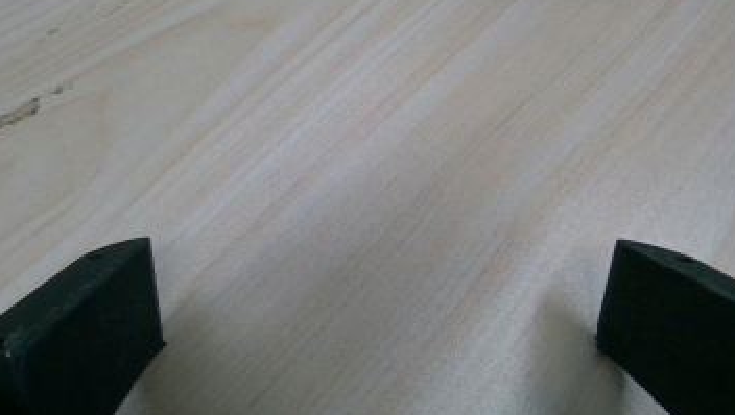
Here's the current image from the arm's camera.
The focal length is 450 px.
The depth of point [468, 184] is 11.8 cm.
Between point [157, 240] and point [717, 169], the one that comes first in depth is point [157, 240].
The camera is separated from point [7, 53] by 13.1 cm.
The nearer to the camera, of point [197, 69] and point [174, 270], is point [174, 270].
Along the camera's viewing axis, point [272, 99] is 12.8 cm out.
